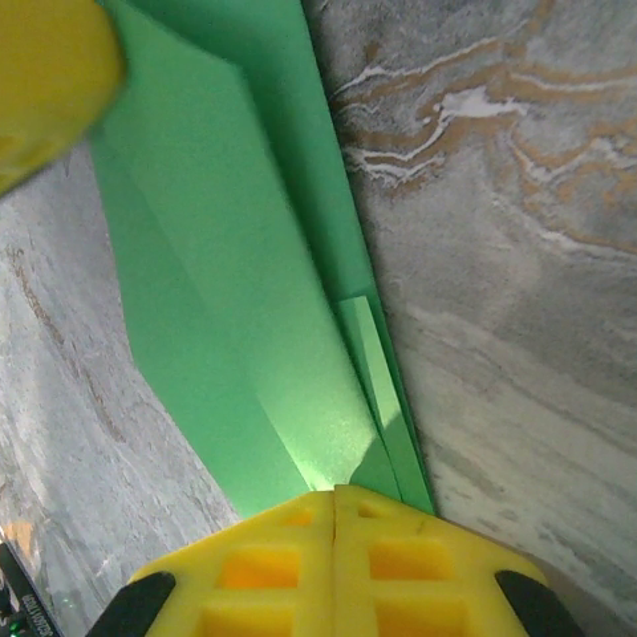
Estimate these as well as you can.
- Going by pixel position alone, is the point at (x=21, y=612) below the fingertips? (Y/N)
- Y.
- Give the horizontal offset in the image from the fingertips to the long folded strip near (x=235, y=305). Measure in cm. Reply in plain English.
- The lateral move that lines the hand up with the long folded strip near (x=235, y=305) is 2.0 cm left.
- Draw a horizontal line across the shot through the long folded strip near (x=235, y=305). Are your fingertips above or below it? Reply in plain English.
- The fingertips appear below the long folded strip near (x=235, y=305) in the shot.
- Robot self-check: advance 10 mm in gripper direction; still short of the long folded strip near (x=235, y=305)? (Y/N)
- Y
